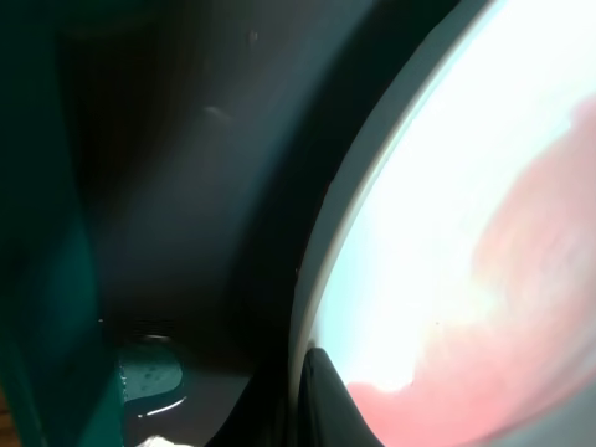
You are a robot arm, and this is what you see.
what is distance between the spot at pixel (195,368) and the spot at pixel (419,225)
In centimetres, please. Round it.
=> 6
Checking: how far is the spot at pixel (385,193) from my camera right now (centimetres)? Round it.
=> 9
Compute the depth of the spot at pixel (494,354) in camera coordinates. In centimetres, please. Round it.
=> 13
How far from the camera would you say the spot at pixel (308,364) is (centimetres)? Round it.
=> 8
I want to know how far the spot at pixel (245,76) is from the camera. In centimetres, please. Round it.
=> 7
